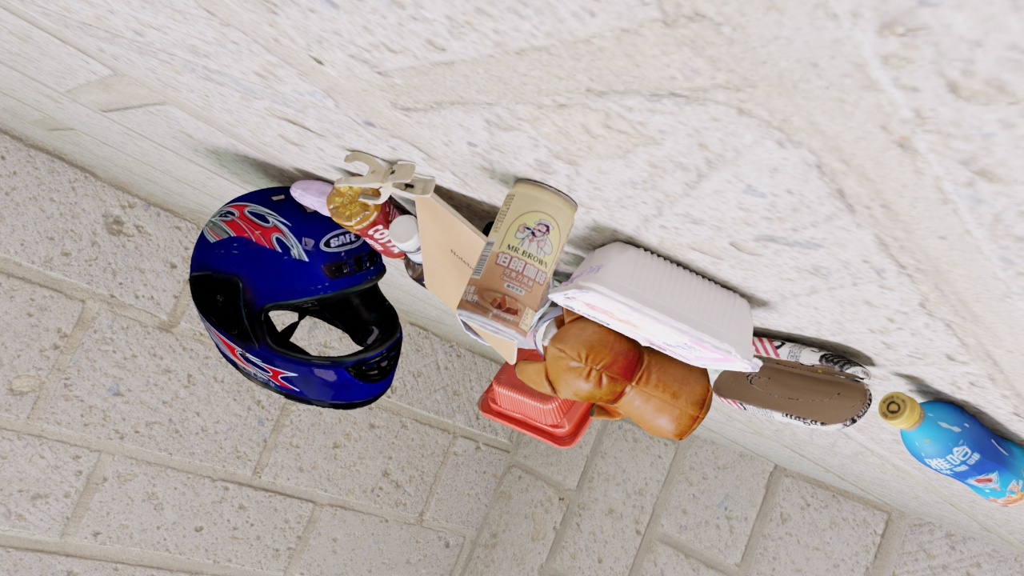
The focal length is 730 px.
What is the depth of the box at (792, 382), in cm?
71.7
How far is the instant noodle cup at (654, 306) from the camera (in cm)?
65.5
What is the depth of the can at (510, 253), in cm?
57.1
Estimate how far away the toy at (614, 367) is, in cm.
77.1
